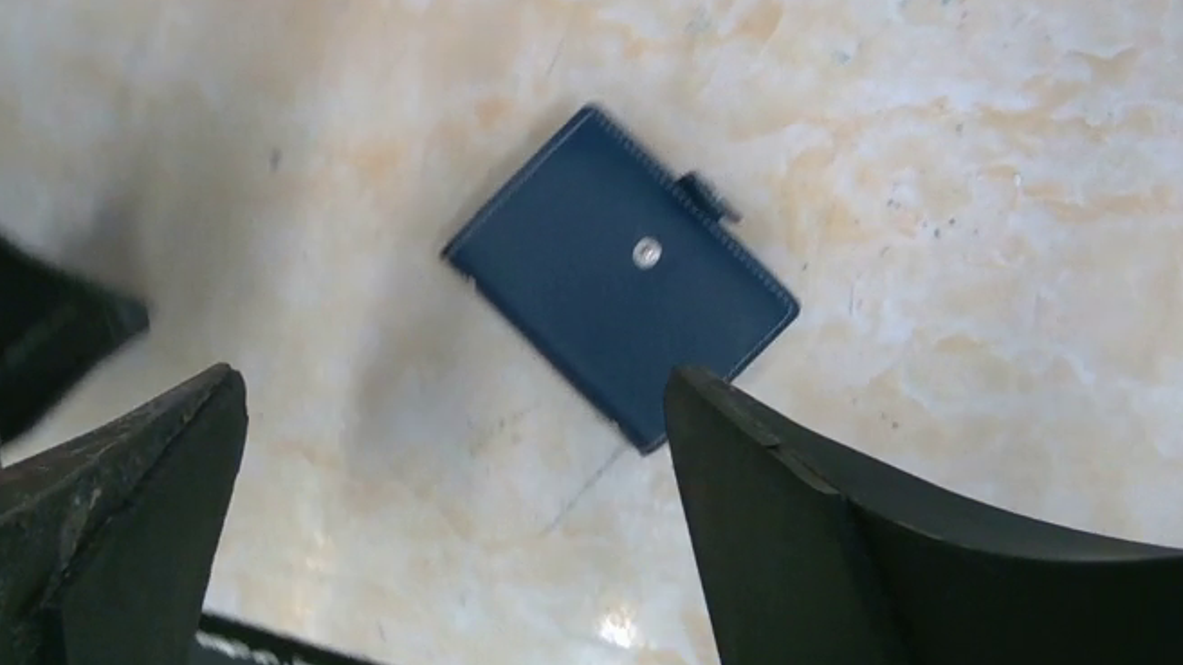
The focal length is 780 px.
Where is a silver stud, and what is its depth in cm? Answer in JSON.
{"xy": [646, 251], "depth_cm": 27.1}
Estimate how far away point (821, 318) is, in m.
0.296
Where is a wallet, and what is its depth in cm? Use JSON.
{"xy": [599, 251], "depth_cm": 27.2}
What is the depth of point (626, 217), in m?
0.271
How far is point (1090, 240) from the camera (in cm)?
30.2
